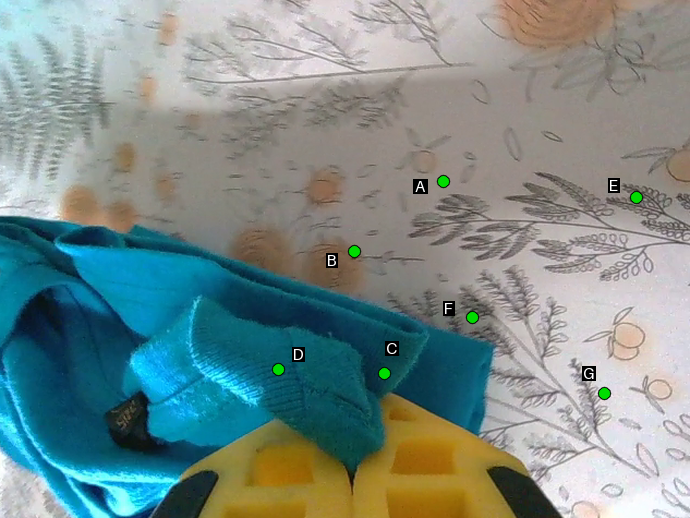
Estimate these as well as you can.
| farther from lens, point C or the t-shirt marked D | Point C. |
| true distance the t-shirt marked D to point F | 115 millimeters. |
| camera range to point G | 152 millimeters. |
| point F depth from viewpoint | 171 millimeters. |
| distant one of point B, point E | Point B. |
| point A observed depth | 174 millimeters. |
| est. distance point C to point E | 114 millimeters. |
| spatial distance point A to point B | 49 millimeters. |
